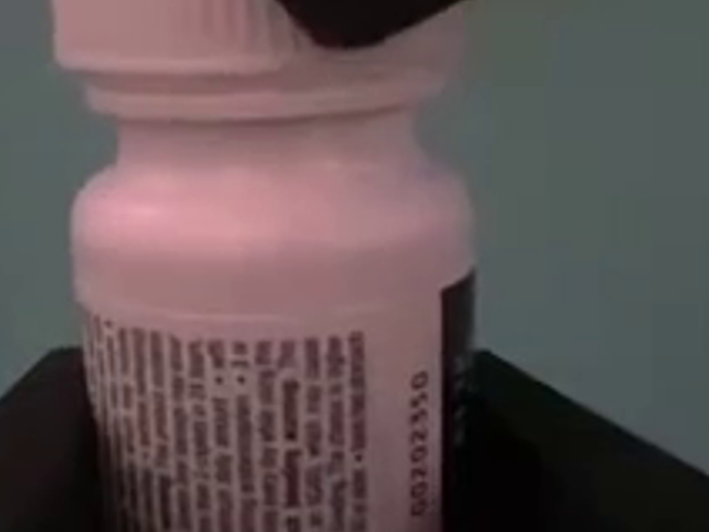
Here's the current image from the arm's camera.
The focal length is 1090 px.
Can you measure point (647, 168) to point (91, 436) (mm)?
241
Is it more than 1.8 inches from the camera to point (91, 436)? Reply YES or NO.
YES
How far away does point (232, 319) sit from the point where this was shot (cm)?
7.9
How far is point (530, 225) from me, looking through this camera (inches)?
11.7
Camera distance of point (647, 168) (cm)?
30.5
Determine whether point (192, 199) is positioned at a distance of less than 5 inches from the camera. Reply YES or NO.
YES
